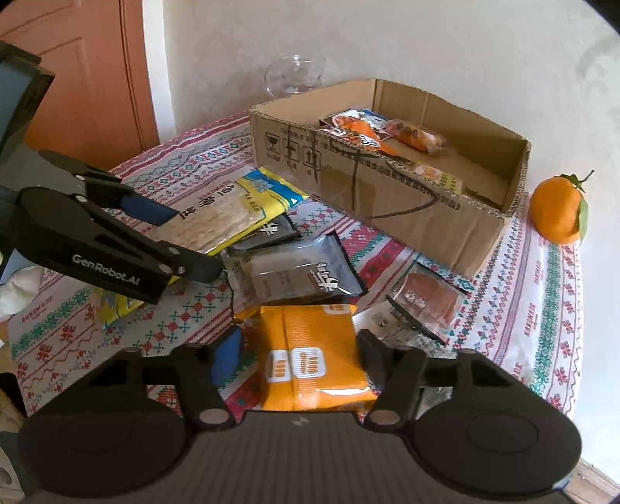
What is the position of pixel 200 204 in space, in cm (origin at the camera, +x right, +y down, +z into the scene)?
(-8.4, -4.9, 21.7)

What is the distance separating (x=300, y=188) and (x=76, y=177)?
199mm

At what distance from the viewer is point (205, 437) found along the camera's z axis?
4.7 cm

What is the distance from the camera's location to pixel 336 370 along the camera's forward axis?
0.13 meters

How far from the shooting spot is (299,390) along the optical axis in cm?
12.2

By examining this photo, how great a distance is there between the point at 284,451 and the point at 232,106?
763mm

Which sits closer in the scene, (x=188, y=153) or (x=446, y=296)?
(x=446, y=296)

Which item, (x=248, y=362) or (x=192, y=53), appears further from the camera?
(x=192, y=53)

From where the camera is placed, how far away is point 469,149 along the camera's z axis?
1.093ft

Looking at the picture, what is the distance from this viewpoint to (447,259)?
198mm

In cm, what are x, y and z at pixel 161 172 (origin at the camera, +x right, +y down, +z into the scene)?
(-17.4, -11.3, 30.3)

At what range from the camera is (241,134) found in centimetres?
36.6

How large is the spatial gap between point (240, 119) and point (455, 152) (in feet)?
1.09

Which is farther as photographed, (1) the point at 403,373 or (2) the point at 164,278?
(2) the point at 164,278

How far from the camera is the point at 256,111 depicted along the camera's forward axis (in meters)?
0.25

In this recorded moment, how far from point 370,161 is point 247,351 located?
0.505 feet

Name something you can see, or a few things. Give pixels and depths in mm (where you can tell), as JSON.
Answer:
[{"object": "box", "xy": [388, 194], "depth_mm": 203}, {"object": "orange fruit", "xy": [558, 209]}, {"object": "orange packet", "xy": [310, 361], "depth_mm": 131}]

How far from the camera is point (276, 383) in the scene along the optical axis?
0.12 metres
